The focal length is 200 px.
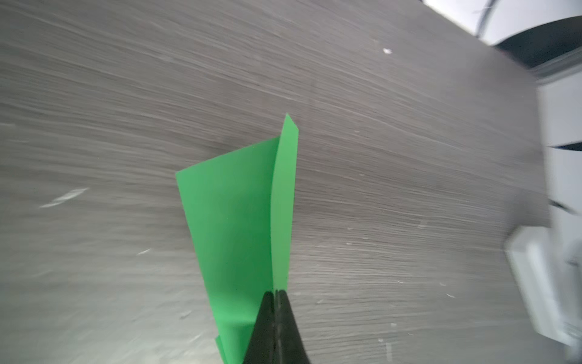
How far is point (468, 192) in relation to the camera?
289 mm

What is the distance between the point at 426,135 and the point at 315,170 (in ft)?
0.592

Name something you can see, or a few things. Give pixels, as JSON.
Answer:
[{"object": "paper plane", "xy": [239, 220]}]

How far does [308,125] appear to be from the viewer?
0.694ft

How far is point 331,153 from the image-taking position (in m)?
0.217

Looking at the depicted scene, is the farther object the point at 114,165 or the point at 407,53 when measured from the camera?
the point at 407,53

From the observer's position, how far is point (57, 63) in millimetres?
146

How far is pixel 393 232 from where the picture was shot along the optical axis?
0.233 m

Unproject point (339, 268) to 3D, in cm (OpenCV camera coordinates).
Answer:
(6.0, 7.9, 20.3)

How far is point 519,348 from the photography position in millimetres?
285

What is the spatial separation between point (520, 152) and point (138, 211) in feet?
1.844

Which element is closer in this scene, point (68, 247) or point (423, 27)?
point (68, 247)

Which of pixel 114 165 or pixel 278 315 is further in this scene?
pixel 114 165

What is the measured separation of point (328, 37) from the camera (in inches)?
9.29

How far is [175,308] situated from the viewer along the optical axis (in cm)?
15.3

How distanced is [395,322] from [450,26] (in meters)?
0.418

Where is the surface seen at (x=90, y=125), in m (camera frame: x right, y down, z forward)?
(-0.137, -0.040, 0.149)

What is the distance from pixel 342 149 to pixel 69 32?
0.246 meters
